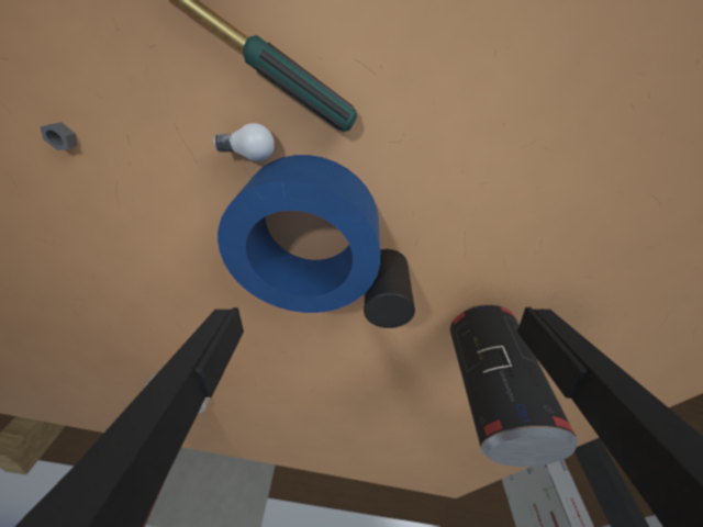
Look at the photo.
Input: What is the depth separation between the screwdriver located at (278, 68) and the cylinder located at (390, 292), the farther of the two? A rough figure will do.
Output: around 5 centimetres
Input: Which is closer to where the photo was taken from, the spot at (688, 69) or the nut located at (55, 139)?
Output: the spot at (688, 69)
Input: What's the distance from my viewpoint to the bulb located at (247, 142)? A rough figure will do.
Output: around 18 centimetres
Input: Along the viewing direction, how far away is the can located at (509, 391)? A rough figure will do.
Output: around 22 centimetres
Input: Estimate the distance that separates the bulb located at (247, 142) and the nut located at (55, 139). A rough figure will do.
Output: around 15 centimetres
Input: The spot at (167, 224) and the spot at (154, 147): which one is nearer to the camera?
Output: the spot at (154, 147)
Input: I need to know: is the spot at (155, 141) over 9.6 centimetres from the camera? (yes/no)
Output: yes
